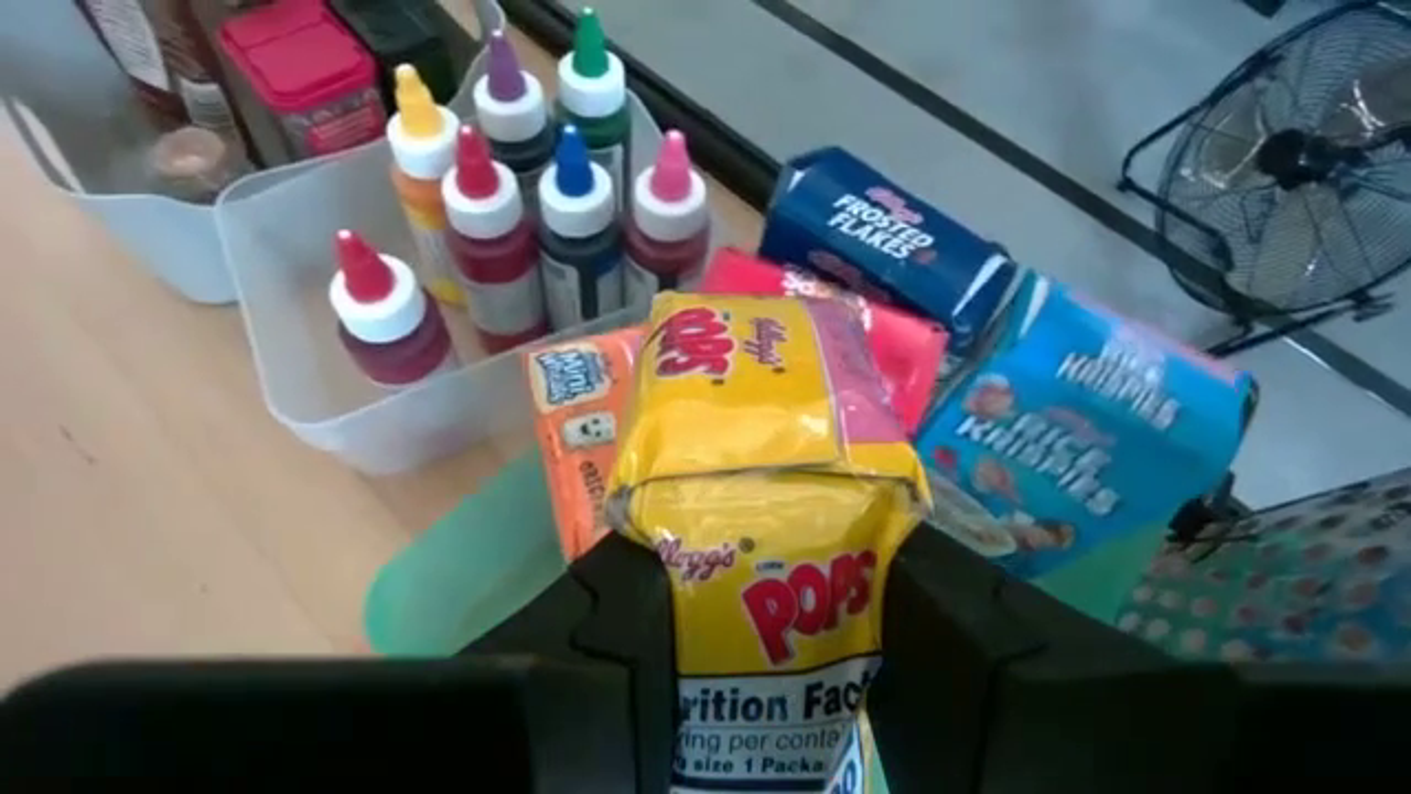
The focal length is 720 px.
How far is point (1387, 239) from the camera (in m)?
1.126
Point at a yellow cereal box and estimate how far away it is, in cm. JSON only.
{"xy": [766, 486], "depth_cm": 8.1}
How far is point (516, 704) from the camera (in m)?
0.034
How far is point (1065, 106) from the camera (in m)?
1.786
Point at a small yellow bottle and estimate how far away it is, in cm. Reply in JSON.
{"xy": [424, 124], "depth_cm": 26.8}
